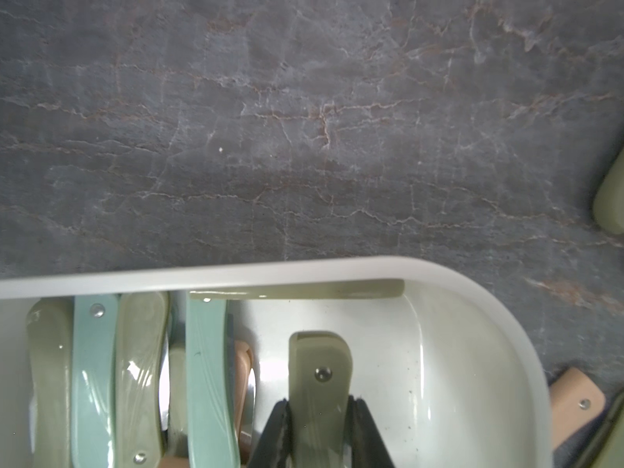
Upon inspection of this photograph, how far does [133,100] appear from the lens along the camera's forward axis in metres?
0.15

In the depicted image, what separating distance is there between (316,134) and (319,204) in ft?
0.12

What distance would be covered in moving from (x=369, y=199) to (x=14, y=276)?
0.696 feet

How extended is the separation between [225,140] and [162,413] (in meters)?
0.14

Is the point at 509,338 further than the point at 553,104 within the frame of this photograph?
No

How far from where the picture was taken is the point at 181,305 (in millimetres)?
147

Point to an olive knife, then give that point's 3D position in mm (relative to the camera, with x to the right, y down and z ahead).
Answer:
[318, 357], at (2, 38, 86)

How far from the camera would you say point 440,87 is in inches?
5.30

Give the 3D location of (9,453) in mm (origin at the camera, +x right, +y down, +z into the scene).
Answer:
(-162, 110, 146)

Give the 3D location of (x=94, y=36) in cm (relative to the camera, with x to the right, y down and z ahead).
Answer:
(-11.8, -10.0, 14.6)

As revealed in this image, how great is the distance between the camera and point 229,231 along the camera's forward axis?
14.8cm

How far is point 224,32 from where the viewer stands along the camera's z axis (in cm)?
14.1

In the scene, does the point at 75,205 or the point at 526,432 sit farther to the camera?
the point at 75,205

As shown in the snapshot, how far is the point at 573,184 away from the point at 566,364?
0.300 feet

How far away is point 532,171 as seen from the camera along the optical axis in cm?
13.4

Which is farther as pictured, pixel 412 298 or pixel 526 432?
pixel 412 298

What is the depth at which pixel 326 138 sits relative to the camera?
14.1 cm

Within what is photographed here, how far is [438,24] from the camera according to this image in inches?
5.22
